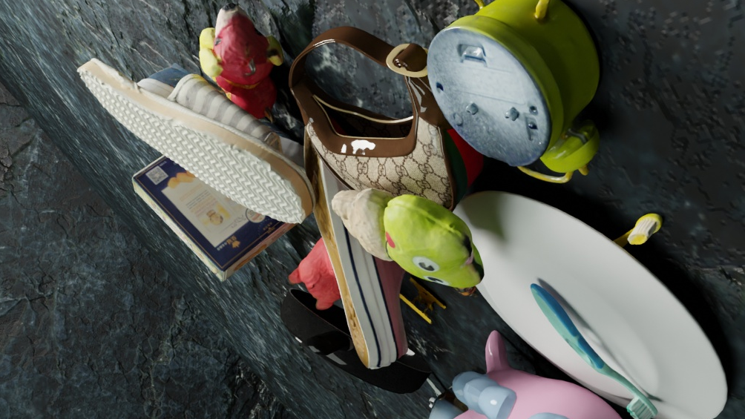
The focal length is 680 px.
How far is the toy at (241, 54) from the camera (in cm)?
62.2
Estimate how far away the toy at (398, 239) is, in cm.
47.2
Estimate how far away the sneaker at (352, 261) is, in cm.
61.7
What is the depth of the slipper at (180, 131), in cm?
62.3
